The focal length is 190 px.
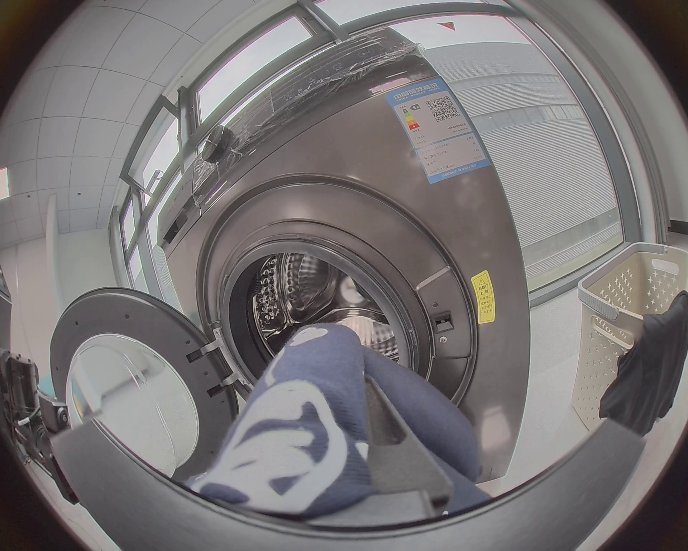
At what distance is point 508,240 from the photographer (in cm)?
14.2

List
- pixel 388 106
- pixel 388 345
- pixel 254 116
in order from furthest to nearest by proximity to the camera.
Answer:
1. pixel 388 345
2. pixel 254 116
3. pixel 388 106

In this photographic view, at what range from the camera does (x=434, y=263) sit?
0.576 ft

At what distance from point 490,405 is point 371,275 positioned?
24.0 cm

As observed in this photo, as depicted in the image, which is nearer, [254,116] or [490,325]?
[490,325]

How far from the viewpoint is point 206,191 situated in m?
0.236

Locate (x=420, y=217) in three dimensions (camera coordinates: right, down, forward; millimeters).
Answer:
(71, -54, 167)

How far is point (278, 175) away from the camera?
200 millimetres

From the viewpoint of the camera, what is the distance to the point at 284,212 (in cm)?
21.7

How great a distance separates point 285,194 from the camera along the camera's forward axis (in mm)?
209

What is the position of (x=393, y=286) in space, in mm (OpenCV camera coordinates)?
(51, 12, 196)

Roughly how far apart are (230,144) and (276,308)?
485mm

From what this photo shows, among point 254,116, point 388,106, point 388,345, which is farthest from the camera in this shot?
point 388,345

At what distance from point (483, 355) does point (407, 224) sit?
16.8cm

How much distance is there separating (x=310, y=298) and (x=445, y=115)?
0.544 metres

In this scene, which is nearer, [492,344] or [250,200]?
[492,344]

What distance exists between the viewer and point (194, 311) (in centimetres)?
32.5

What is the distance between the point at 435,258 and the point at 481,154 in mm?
115

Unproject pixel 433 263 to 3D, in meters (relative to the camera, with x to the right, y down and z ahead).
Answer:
(0.088, -0.011, 0.176)

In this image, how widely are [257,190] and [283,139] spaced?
2.84 inches

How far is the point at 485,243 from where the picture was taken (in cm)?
15.0

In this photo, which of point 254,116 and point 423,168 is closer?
point 423,168

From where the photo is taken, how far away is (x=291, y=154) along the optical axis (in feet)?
0.616
